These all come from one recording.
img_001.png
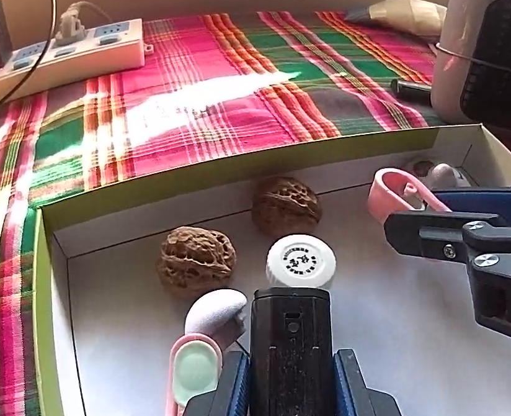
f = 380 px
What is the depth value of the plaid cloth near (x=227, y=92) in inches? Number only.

10.7

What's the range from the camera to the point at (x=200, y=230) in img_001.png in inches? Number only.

5.6

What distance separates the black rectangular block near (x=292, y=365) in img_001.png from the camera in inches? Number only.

4.1

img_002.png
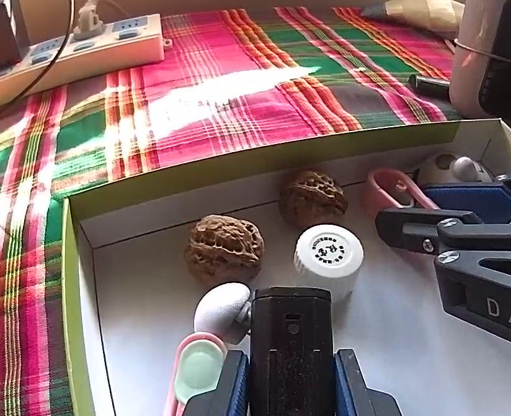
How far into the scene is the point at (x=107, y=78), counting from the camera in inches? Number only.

11.5

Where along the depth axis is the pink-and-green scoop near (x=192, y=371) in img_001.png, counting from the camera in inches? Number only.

4.3

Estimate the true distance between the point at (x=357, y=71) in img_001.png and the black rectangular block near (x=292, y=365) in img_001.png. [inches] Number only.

11.2

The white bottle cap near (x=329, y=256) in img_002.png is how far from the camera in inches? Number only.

5.6

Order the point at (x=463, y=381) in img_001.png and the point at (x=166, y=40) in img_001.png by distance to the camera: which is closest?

point at (x=463, y=381) in img_001.png

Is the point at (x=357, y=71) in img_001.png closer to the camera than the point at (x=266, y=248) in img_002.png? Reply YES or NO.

NO.

